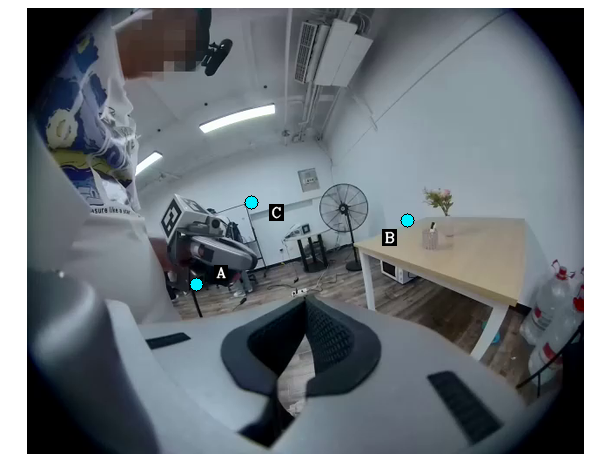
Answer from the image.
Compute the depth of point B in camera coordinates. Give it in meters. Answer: The camera is 1.49 meters from point B.
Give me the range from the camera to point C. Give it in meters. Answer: It's roughly 3.04 meters from the lens.
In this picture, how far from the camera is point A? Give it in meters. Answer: I'd estimate 0.17 meters.
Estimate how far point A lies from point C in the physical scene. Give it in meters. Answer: Roughly 3.20 meters.
